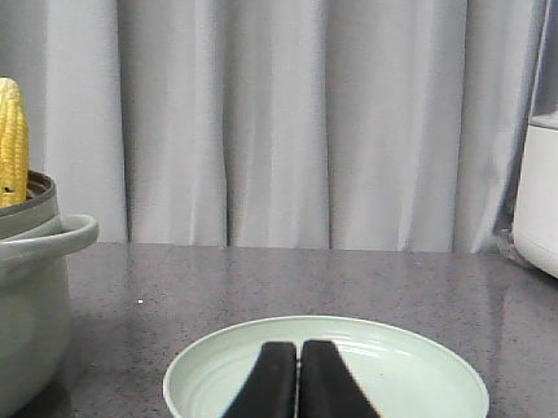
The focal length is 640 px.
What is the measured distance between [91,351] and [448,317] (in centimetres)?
31.4

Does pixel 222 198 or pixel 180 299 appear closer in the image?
pixel 180 299

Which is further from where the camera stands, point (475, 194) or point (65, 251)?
point (475, 194)

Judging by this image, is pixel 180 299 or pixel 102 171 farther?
pixel 102 171

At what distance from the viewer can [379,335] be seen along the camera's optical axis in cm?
48.0

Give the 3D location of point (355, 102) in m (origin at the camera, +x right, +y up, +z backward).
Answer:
(0.093, 0.129, -0.782)

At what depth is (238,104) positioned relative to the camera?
78.4 cm

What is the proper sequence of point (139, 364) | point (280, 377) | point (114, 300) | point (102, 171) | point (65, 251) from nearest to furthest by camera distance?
point (280, 377) < point (65, 251) < point (139, 364) < point (114, 300) < point (102, 171)

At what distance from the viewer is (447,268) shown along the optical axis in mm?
737

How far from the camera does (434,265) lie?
747 mm

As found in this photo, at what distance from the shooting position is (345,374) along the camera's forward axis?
101 mm

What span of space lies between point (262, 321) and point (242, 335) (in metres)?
0.022

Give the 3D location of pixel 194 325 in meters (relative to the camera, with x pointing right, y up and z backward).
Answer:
(-0.073, -0.102, -0.557)

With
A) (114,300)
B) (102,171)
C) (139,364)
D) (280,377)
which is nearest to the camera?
(280,377)

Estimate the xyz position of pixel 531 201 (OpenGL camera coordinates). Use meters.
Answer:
(0.275, 0.008, -0.693)

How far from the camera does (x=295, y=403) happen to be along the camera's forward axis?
95 mm

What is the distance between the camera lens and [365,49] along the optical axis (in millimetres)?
767

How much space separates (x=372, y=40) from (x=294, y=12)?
0.098m

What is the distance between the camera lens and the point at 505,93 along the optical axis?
30.05 inches

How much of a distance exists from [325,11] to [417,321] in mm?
373

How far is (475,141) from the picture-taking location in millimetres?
784

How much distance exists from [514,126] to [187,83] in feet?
1.294

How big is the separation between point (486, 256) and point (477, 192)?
8.1 centimetres
